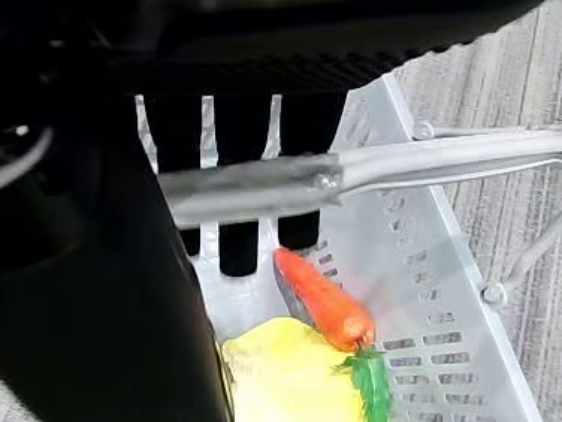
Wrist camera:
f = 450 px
Input: Depth estimate for the spot at pixel (171, 193), please. Roughly is fine.
Output: Its depth is about 99 millimetres.
Input: what's the real distance the spot at pixel (50, 295) to the spot at pixel (102, 301)
Roughly is fine.
Output: The distance is about 8 millimetres.
Input: What's the distance between the spot at pixel (171, 193) and the spot at pixel (190, 214)? Roughly is fine.
Output: I'd say 8 millimetres.
